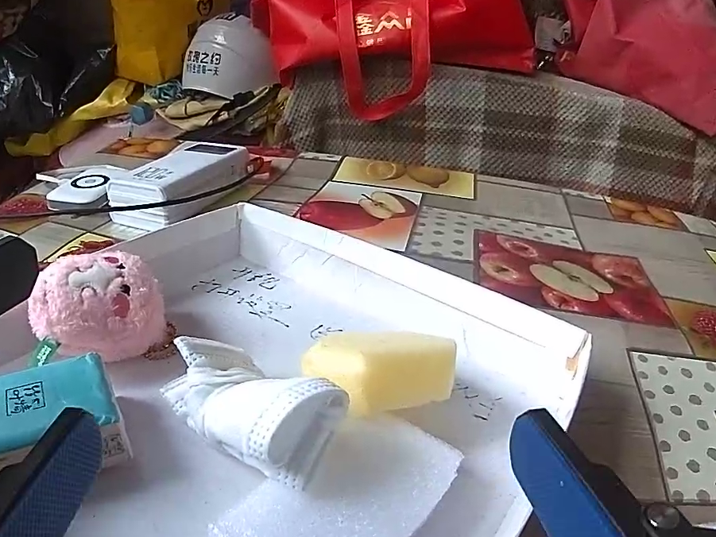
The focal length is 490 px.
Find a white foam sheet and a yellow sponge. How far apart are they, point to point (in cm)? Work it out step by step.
White foam sheet: pixel (343, 519), depth ≈ 15.0 cm
Yellow sponge: pixel (383, 368), depth ≈ 19.3 cm
Difference across the image ≈ 4.8 cm
Depth difference = 19.3 - 15.0 = 4.3 cm
Straight-line distance = sqrt(difference across the image^2 + depth difference^2) = sqrt(4.8^2 + 4.3^2) = 6.4 cm
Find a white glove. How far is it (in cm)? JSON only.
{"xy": [260, 411], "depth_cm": 16.1}
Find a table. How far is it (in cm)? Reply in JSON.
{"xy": [669, 288], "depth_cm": 33.2}
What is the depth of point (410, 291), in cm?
27.5
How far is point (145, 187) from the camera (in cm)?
39.5
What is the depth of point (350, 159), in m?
0.584
